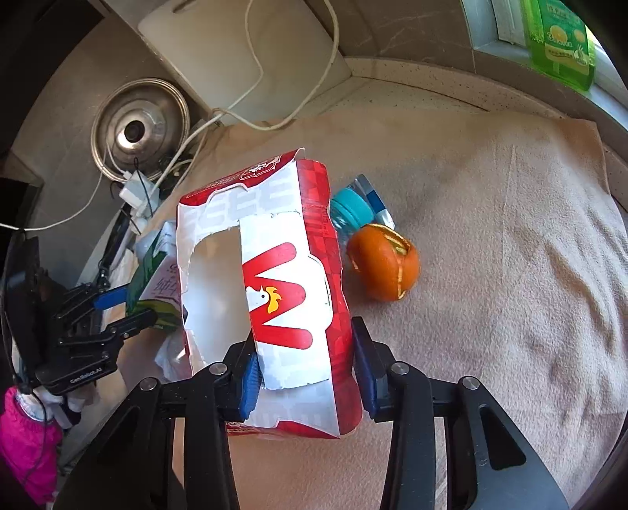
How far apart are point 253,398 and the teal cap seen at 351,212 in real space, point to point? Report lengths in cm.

Straight line: 12.2 centimeters.

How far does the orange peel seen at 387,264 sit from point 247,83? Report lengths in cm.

It comes to 39.2 centimeters.

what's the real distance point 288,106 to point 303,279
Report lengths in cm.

My estimate is 40.0 centimeters.

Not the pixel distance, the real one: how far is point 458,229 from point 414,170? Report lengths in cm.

About 7.8 centimeters apart.

